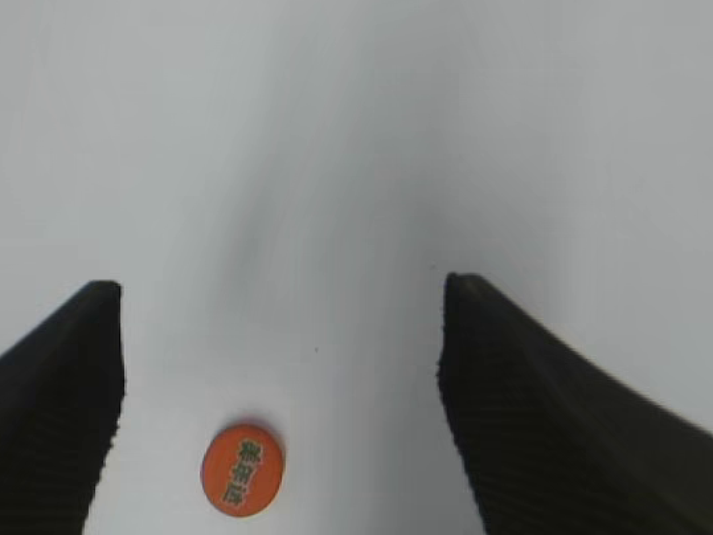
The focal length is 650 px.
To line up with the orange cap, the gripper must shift left.
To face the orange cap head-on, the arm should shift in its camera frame down.
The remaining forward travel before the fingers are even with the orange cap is 71 mm.
